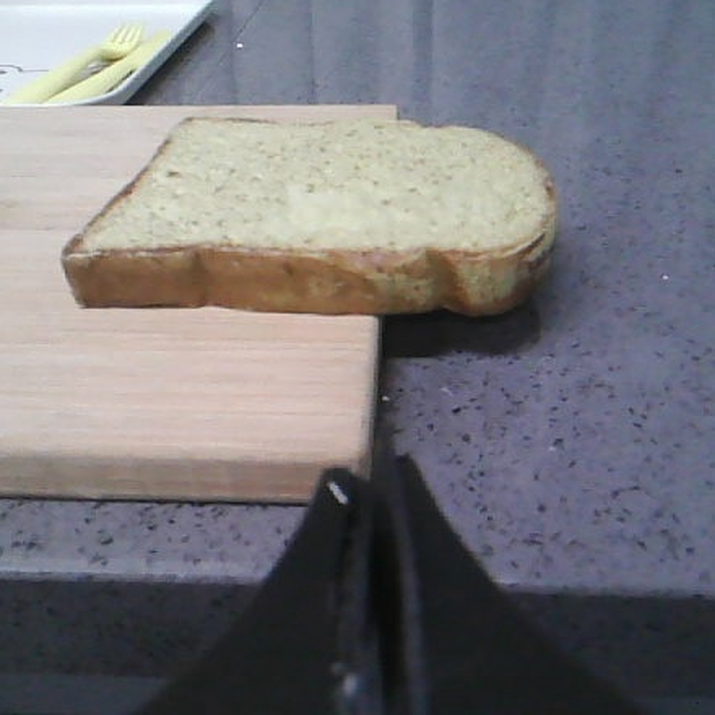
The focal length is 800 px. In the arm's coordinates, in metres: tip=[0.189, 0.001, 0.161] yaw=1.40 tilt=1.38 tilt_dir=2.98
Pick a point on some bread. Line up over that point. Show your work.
Bread: at (330, 220)
Where the gripper would land: below the image
Offset right in the image ~ -0.011 m
Offset up in the image ~ 0.137 m
Image right, in the arm's axes = (cos(yaw), sin(yaw)) = (cos(1.40), sin(1.40)) = (0.170, 0.985)
Image up, in the arm's axes = (-sin(yaw), cos(yaw)) = (-0.985, 0.170)
Move = offset right * image right + offset up * image up = -0.011 * (0.170, 0.985) + 0.137 * (-0.985, 0.170) = (-0.137, 0.012) m
Target = tip + move = (0.189, 0.001) + (-0.137, 0.012) = (0.052, 0.013) m
Length of the move = sqrt((-0.137)**2 + 0.012**2) = 0.138 m
Lined up before moving (within 0.02 m)? 0.138 >= 0.02, so no
